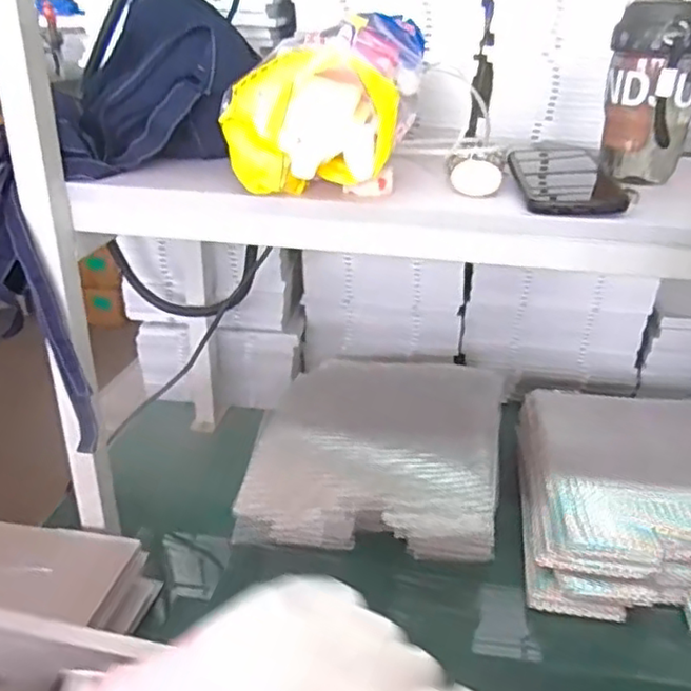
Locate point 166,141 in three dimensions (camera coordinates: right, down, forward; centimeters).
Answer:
(-17.3, -19.7, 66.7)

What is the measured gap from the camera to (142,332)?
109.6 cm

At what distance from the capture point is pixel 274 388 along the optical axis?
1.103 metres

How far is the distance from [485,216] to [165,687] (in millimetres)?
449

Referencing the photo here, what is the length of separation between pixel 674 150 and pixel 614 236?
0.156 m

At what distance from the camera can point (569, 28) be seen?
2.986 ft

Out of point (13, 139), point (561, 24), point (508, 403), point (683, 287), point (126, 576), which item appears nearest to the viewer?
point (13, 139)

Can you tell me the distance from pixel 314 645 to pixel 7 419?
1.862 meters

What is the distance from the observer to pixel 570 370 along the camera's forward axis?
1.144 metres

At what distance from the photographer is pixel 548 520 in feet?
2.644

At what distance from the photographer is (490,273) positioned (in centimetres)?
109.9

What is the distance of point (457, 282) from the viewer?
3.528 feet

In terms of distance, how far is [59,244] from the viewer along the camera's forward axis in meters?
0.648

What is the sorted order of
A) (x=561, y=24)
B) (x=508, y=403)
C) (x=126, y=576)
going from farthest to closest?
(x=508, y=403), (x=561, y=24), (x=126, y=576)

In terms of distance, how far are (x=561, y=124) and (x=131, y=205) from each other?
2.022 ft

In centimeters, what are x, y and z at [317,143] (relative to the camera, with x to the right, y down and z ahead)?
(-2.3, -16.6, 56.8)

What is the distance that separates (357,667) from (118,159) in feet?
1.844

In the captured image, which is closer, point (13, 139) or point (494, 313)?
point (13, 139)

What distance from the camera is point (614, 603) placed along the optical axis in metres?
0.763

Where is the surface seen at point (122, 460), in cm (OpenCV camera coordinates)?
(-34.9, 18.1, 108.1)

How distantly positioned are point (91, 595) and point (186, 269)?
0.484 m

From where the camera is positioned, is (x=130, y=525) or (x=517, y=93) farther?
(x=130, y=525)

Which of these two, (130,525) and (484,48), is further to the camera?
(130,525)
